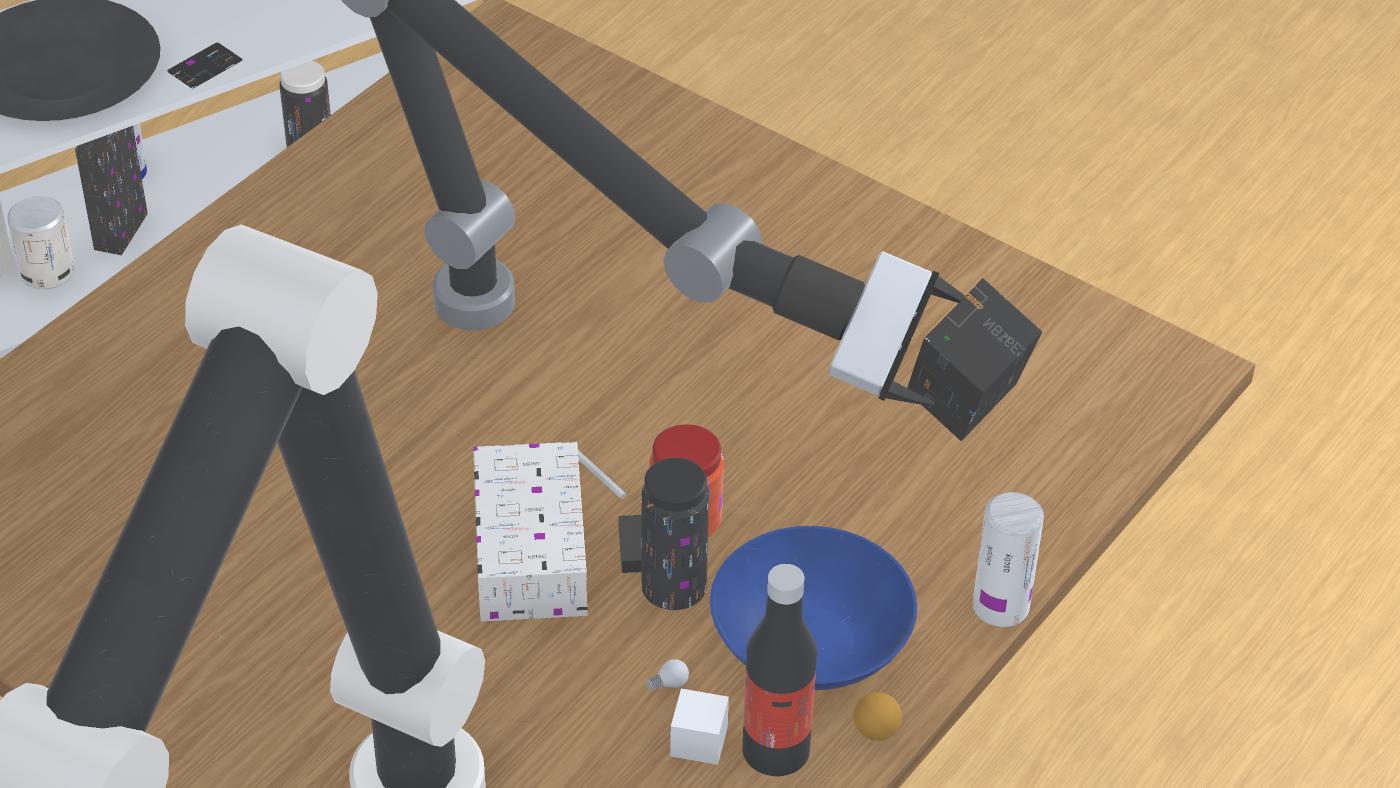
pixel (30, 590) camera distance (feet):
8.3
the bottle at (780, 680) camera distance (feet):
7.6
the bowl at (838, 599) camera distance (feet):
8.3
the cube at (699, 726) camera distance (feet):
7.8
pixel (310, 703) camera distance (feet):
8.0
